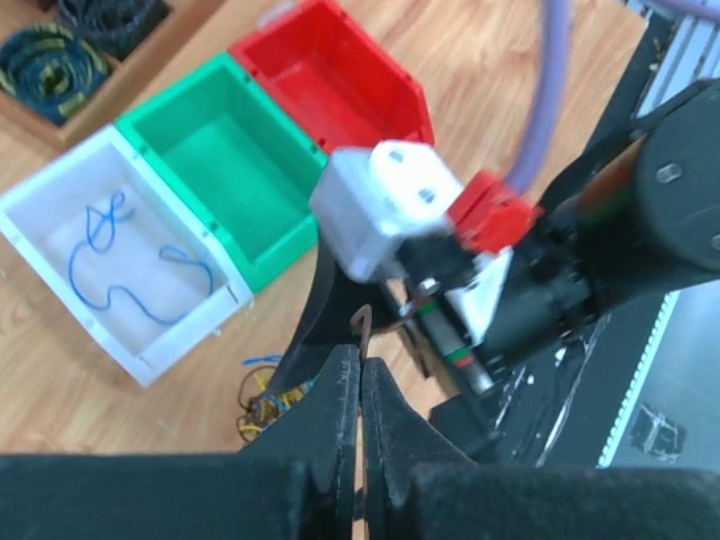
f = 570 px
Prompt: For this image, determine the depth of the spot at pixel 265,146.
Response: ~565 mm.

Prompt: Distance to the spot at pixel 420,315 exceeds distance to the spot at pixel 319,424 by how much?
Response: ~124 mm.

Prompt: What depth would a depth sensor at the camera report for the spot at pixel 658,19?
Response: ~752 mm.

Prompt: What's the distance from my viewpoint to the spot at pixel 655,144?
Response: ~180 mm.

Prompt: Compute the norm of the vector from the spot at pixel 167,389 to the spot at pixel 265,146.
Response: ~248 mm.

